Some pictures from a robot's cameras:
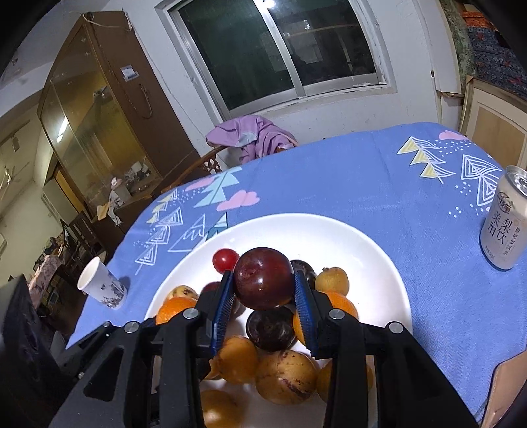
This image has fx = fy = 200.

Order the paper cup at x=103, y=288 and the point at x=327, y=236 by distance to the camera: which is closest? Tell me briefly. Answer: The point at x=327, y=236.
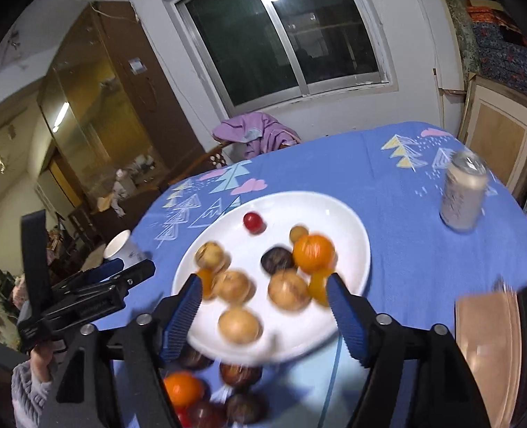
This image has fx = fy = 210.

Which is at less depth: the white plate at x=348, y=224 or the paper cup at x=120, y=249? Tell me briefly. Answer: The white plate, by the look of it.
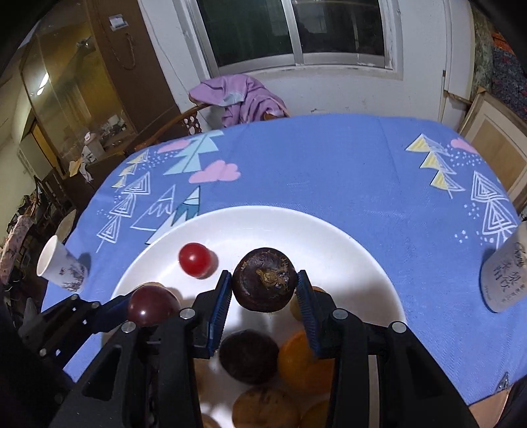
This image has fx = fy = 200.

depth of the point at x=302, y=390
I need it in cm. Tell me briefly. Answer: Estimated at 8.6 cm.
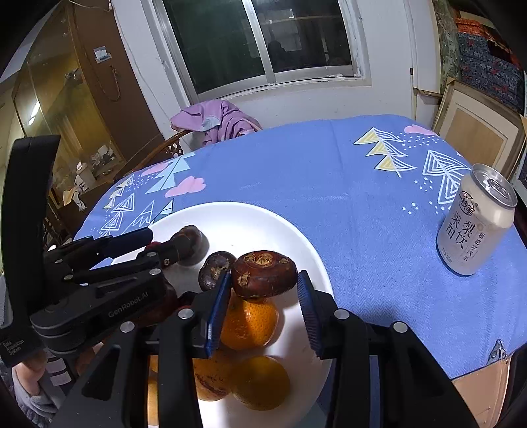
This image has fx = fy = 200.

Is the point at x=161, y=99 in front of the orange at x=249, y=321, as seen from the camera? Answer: no
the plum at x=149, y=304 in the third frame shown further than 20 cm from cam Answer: no
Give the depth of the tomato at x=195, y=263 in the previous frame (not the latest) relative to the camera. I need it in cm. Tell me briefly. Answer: 16.8 cm.
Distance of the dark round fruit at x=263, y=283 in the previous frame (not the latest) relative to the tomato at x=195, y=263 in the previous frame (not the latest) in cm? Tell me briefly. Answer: Roughly 8.4 cm.
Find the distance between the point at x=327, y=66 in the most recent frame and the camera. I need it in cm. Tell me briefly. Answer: Roughly 90.1 cm from the viewpoint.
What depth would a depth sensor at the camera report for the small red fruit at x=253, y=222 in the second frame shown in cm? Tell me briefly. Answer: 32.2 cm or so.
